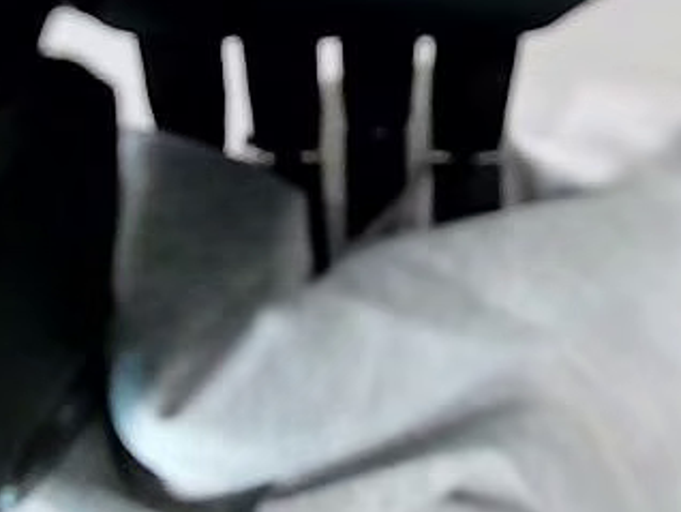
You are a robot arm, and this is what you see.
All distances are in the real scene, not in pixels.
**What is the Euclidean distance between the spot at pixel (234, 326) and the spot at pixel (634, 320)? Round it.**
Approx. 8 cm.

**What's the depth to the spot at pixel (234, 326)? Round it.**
Approx. 10 cm.

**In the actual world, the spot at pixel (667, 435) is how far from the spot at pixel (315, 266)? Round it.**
Approx. 7 cm.

